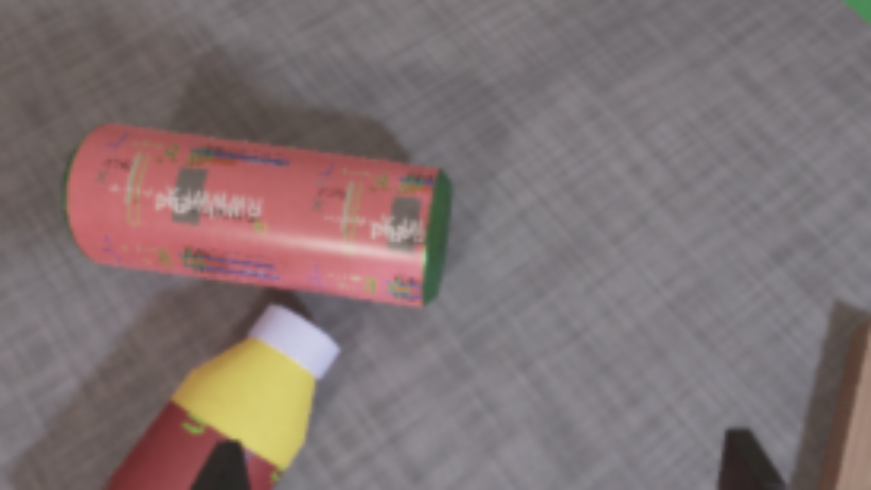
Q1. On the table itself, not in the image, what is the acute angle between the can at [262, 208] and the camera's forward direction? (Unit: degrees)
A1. 79

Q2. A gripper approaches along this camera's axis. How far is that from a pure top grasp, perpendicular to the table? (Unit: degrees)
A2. 25

